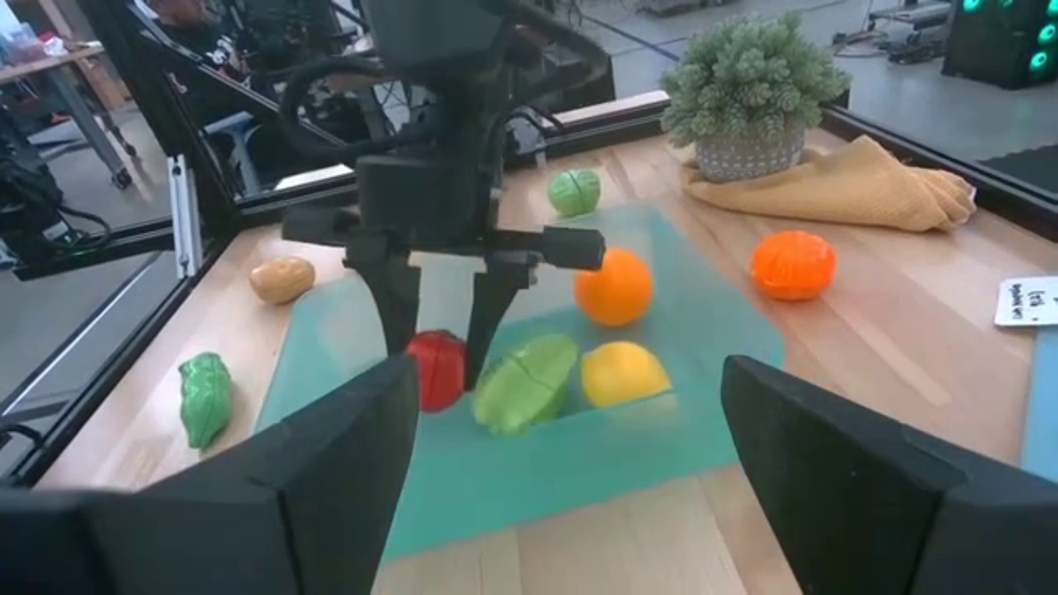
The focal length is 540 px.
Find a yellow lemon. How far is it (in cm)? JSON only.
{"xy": [622, 372], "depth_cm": 29.2}
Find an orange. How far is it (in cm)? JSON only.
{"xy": [615, 288], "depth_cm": 35.2}
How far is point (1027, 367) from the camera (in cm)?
28.4
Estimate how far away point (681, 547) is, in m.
0.238
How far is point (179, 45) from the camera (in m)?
0.578
